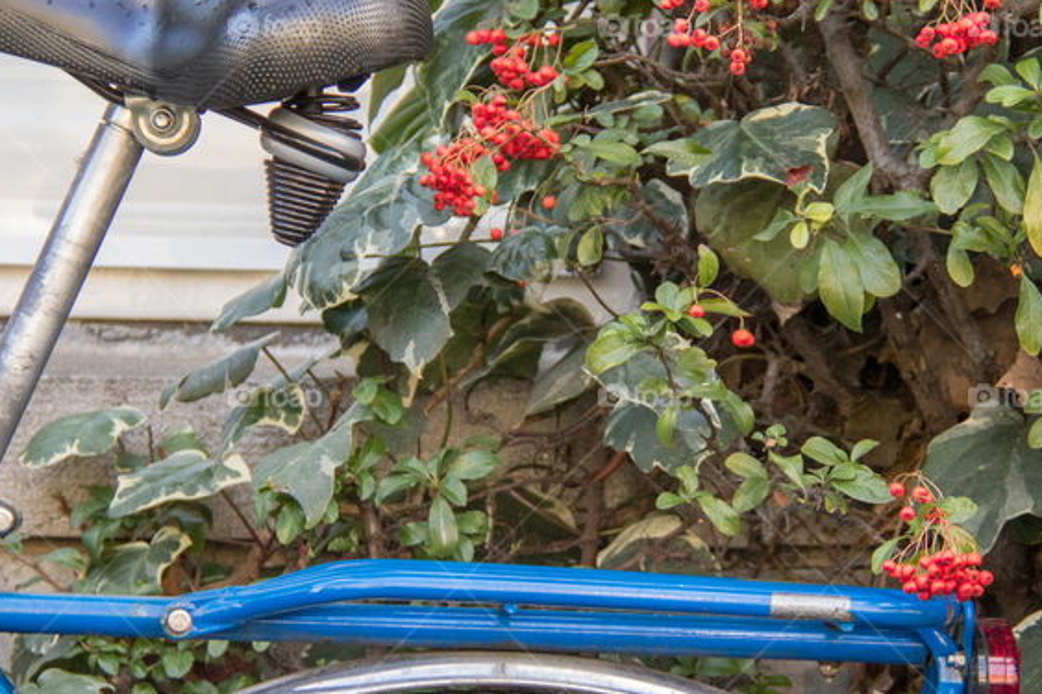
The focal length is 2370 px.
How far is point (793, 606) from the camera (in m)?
1.225
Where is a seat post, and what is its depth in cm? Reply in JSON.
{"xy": [47, 300], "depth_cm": 119.5}
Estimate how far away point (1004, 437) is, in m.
1.385
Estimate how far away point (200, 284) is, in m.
1.663
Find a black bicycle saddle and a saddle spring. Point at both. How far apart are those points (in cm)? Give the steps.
Black bicycle saddle: at (178, 21), depth ≈ 116.4 cm
Saddle spring: at (310, 161), depth ≈ 120.9 cm
Offset in the image plane ≈ 8.7 cm
Depth offset = 120.9 − 116.4 = 4.5 cm
Total distance = √(offset in the image plane² + depth offset²) = √(8.7² + 4.5²) = 9.8 cm
